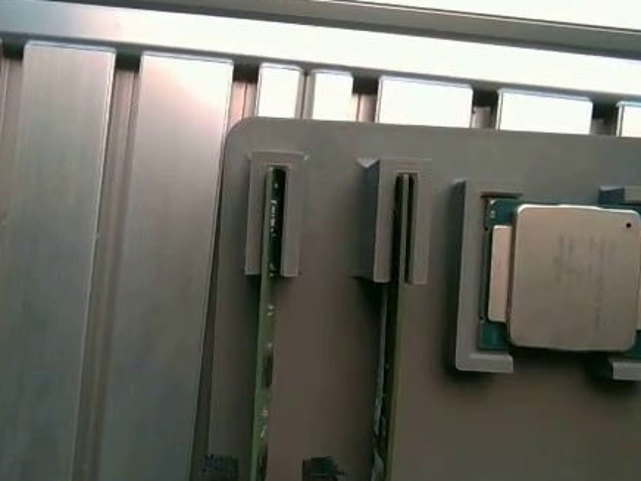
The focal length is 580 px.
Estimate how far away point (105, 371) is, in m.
0.194
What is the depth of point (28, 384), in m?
0.195
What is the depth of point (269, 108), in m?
0.192
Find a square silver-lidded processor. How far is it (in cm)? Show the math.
Pixel: (575, 253)
Edge pixels: (571, 351), (579, 207)
Size in pixels = sqrt((579 - 571)^2 + (351 - 207)^2) = 144 px
Real size: about 4.2 cm
Distance = focal length * real size / size in pixels = 580 * 4.2 / 144 = 16.9 cm
